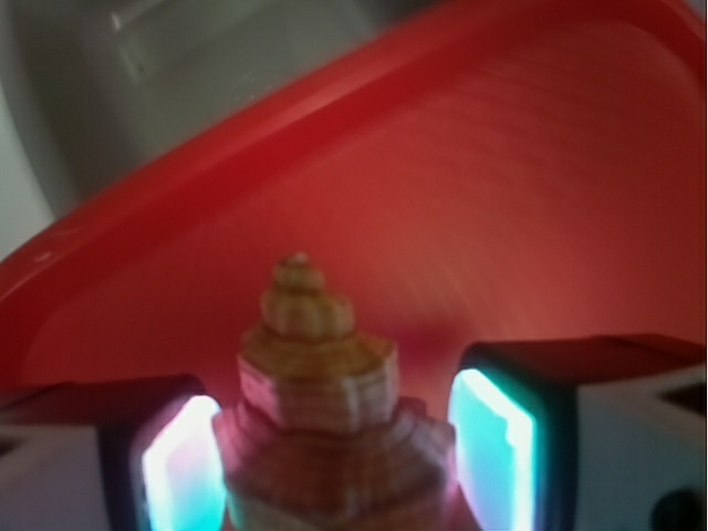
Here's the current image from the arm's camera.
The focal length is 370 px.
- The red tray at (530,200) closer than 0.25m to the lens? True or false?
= true
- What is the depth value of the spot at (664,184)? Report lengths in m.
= 0.101
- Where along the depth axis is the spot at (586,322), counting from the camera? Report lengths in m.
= 0.099
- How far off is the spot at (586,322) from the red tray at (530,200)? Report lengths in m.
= 0.038
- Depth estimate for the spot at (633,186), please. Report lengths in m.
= 0.101
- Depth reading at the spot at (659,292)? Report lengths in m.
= 0.099
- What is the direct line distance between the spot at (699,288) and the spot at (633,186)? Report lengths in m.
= 0.038
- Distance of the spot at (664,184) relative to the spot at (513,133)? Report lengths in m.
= 0.050
